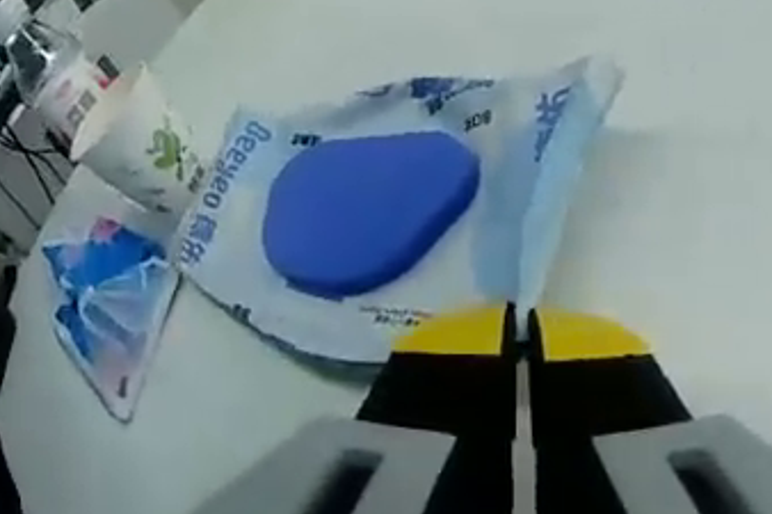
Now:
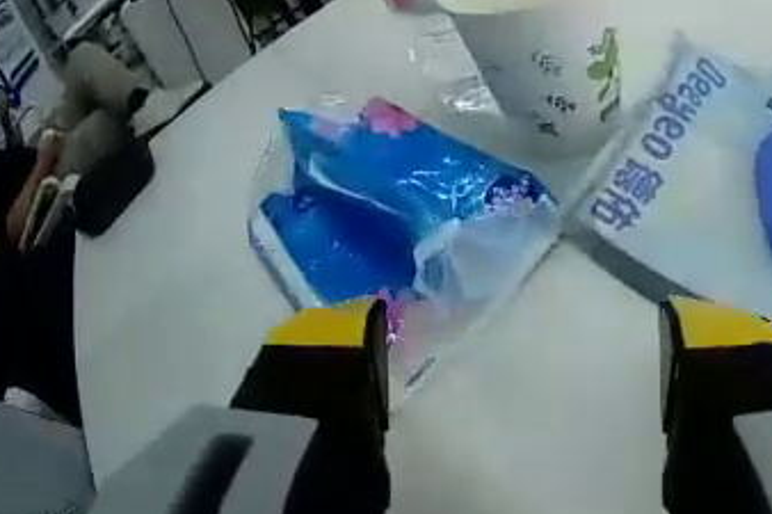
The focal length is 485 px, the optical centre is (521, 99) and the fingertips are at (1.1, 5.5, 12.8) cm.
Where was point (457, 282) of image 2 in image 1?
[122, 326]
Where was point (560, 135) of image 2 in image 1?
[170, 210]
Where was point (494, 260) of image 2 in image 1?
[141, 307]
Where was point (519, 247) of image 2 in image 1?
[154, 295]
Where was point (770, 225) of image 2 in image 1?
[267, 241]
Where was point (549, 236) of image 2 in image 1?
[172, 281]
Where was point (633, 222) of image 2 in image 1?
[200, 258]
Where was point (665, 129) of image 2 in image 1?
[218, 186]
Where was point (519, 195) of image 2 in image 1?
[157, 259]
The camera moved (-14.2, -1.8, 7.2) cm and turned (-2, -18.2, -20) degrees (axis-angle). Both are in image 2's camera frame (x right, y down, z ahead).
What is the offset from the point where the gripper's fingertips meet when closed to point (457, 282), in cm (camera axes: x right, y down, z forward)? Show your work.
Same point in image 1: (122, 326)
Lens distortion: too large to triangulate
Depth by eye ~ 14.1 cm
Right of the camera ~ -1.9 cm
Down from the camera ~ 5.6 cm
Offset = (right, down, depth) - fingertips = (-1.9, 5.6, 14.1) - (1.1, 5.5, 12.8) = (-3.0, 0.1, 1.3) cm
Would the fingertips close on that exact spot? maybe
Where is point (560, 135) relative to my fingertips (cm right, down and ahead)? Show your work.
Same point in image 1: (170, 210)
Lens distortion: too large to triangulate
Depth by eye ~ 19.6 cm
Right of the camera = (x - centre x) * depth / focal length = (560 - 521) * 19.6 / 485 = 1.6 cm
Down from the camera = (y - centre y) * depth / focal length = (135 - 99) * 19.6 / 485 = 1.5 cm
Offset = (right, down, depth) - fingertips = (1.6, 1.5, 19.6) - (1.1, 5.5, 12.8) = (0.5, -4.0, 6.8) cm
Would the fingertips close on that exact spot? no
